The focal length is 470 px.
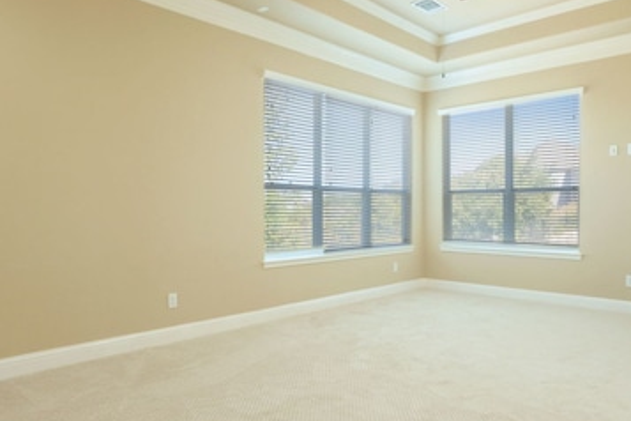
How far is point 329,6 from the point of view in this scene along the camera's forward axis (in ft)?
14.3

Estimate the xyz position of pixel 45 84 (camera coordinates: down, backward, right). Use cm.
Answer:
(-86, -324, -183)

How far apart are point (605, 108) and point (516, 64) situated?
1.11 m

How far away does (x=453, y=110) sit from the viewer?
20.2 ft

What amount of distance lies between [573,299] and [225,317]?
12.3 feet

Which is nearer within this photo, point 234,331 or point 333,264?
point 234,331

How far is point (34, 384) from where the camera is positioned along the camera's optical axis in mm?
2966

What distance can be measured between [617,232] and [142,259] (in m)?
4.66

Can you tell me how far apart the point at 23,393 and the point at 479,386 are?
2.75m

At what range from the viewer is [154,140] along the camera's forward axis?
12.4 ft

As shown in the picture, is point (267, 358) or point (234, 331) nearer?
point (267, 358)

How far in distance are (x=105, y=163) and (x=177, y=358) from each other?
1527mm

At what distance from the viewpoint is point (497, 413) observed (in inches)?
99.7

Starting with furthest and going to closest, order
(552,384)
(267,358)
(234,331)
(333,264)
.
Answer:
(333,264) > (234,331) > (267,358) > (552,384)

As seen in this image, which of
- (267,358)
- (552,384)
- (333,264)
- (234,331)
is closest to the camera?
(552,384)

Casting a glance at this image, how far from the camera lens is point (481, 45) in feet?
17.7

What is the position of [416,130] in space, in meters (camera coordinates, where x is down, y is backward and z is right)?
(-1.09, -6.37, 1.37)

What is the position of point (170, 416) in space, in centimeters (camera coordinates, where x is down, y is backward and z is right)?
(109, -253, -77)

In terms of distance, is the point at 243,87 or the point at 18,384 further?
the point at 243,87

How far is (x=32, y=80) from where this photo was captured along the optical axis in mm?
3186

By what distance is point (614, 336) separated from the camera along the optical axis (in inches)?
156

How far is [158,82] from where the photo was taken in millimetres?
3805

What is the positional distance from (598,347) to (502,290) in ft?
6.59
